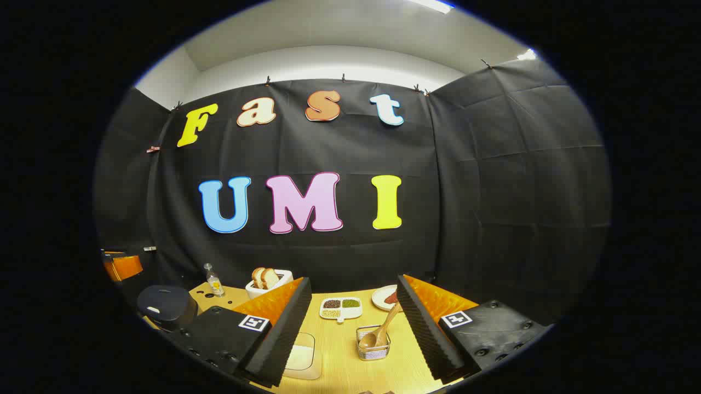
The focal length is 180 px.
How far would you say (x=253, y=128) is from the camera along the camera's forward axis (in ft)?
2.377

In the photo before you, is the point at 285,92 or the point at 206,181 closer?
the point at 206,181

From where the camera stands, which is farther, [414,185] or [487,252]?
[414,185]

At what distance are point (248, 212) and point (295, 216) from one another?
22.7 cm

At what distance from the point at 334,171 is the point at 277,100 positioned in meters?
0.584

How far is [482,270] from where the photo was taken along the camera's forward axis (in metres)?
0.682

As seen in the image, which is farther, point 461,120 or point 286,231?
point 461,120

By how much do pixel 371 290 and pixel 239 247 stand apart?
2.169 feet

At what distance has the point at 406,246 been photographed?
932mm

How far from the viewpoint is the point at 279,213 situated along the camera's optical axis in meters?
0.756

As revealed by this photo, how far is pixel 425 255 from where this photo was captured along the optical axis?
0.968 metres

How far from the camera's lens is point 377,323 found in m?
0.446

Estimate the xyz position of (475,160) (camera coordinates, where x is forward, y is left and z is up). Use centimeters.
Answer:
(81.7, -73.3, 27.8)

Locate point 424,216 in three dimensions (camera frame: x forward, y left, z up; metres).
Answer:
(0.980, -0.437, -0.105)

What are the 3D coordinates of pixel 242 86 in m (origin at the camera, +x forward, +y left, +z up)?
(0.683, 0.673, 0.807)

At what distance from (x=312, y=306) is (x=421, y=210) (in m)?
0.817

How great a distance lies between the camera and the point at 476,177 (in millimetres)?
809

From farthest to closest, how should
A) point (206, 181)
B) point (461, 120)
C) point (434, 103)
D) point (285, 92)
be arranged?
point (434, 103)
point (461, 120)
point (285, 92)
point (206, 181)

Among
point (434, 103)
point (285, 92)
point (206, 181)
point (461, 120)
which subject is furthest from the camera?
point (434, 103)

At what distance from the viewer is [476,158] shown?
807mm

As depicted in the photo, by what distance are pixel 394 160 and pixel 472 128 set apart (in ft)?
1.927

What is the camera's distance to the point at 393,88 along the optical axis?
3.513 ft

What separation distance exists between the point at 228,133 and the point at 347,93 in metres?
0.766
